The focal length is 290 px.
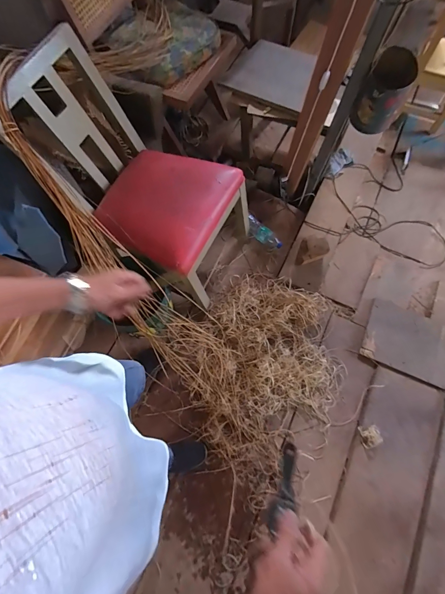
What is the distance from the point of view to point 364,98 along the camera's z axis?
1023mm

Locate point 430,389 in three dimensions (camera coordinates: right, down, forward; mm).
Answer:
(863, 384, 1244)

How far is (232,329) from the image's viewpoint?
132.5 cm

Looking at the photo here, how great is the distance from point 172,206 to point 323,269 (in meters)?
0.82

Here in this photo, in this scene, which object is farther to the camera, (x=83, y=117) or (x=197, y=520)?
(x=197, y=520)

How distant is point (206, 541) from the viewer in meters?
1.10

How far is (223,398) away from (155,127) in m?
1.19

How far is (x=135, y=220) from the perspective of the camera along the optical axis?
3.548 feet

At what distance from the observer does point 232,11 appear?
1612 mm

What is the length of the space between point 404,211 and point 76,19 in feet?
5.81

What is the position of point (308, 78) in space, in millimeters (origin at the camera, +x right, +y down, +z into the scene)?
(338, -863, 1166)

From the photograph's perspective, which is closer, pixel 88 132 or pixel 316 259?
pixel 88 132

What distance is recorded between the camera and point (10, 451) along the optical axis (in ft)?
0.77

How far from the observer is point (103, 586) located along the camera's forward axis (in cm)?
28.5

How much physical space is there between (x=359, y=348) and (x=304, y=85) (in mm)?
1124

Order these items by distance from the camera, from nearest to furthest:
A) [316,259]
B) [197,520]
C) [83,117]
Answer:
[83,117]
[197,520]
[316,259]

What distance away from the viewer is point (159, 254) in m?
1.07

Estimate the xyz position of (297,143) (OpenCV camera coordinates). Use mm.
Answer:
(339, -703, 1347)

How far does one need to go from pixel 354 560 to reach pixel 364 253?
1.25m

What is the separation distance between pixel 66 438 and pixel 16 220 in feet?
3.46

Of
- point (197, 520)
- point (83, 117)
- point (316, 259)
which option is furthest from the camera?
point (316, 259)

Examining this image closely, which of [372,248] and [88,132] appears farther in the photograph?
[372,248]

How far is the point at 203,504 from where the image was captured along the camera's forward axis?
3.726ft
